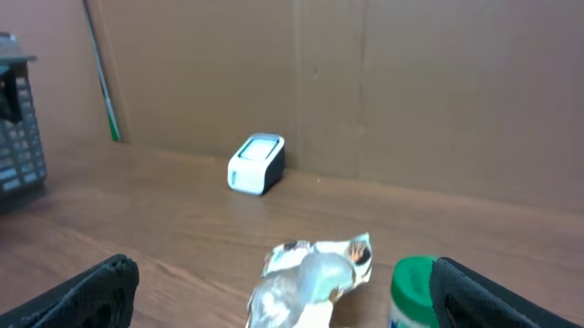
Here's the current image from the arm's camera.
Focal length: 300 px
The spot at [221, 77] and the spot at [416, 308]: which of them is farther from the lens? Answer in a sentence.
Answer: The spot at [221, 77] is further.
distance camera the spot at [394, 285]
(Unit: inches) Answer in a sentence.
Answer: It's about 10.3 in away.
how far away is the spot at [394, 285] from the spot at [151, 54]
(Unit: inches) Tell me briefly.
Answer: Somewhere around 33.9 in.
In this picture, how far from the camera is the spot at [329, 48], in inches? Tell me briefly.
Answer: About 23.2 in from the camera.
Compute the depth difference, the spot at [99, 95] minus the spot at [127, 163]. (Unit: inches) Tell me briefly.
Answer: By about 9.3 in.
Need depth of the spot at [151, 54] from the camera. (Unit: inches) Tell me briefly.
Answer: Approximately 32.9 in.
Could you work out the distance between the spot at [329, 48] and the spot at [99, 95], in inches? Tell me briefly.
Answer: ~34.5 in
